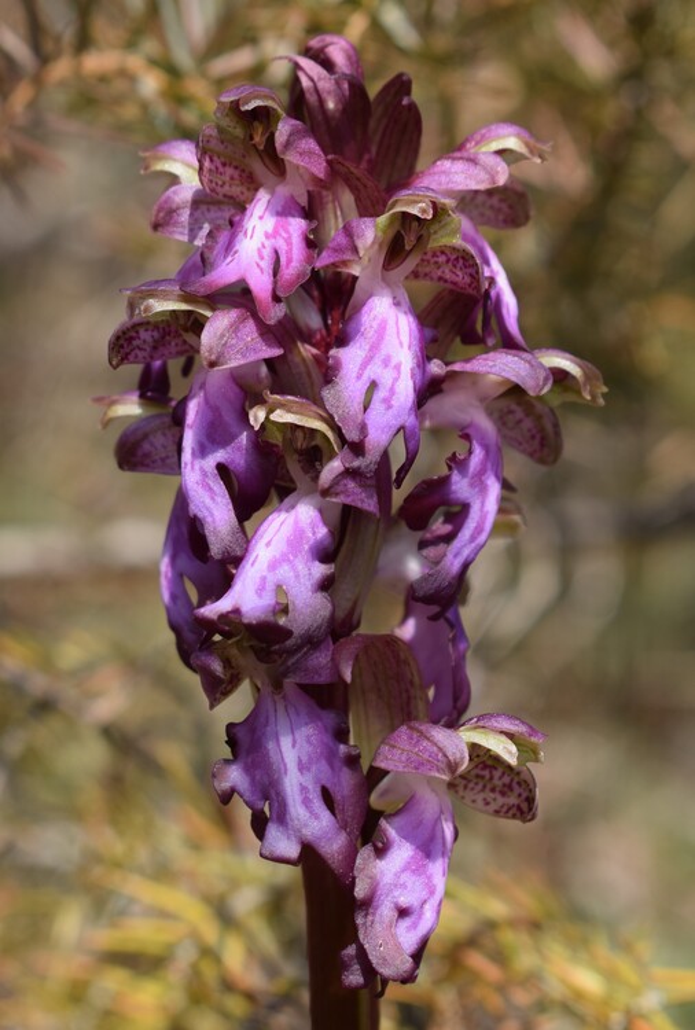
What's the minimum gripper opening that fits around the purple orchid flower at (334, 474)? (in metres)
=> 0.051
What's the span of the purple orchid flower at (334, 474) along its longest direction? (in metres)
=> 0.116
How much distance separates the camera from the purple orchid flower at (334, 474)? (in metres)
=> 0.204
